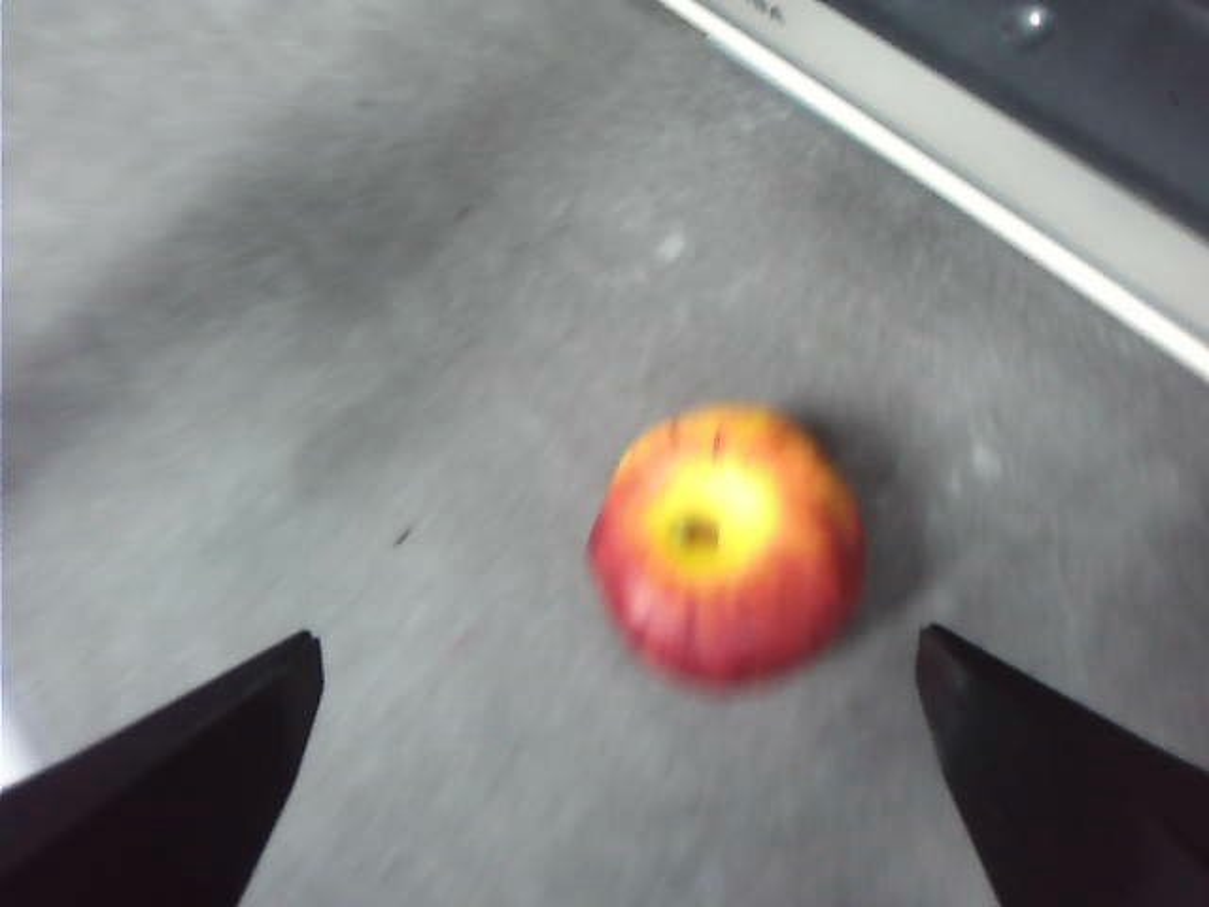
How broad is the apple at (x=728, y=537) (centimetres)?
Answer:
Measured across, the apple at (x=728, y=537) comes to 6.6 centimetres.
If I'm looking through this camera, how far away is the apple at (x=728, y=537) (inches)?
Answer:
The apple at (x=728, y=537) lies at roughly 8.0 inches from the camera.
